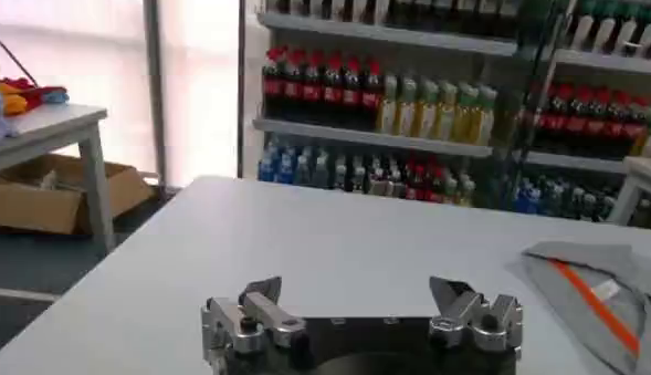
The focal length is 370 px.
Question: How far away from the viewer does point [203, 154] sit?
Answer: Approximately 6.9 feet

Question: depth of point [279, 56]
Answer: Approximately 4.4 feet

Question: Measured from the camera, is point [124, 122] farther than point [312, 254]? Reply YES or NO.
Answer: YES

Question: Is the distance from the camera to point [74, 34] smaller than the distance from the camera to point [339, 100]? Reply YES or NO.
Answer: NO

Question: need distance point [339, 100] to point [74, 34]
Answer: Approximately 5.1 feet

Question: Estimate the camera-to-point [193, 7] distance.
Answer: Approximately 6.0 feet

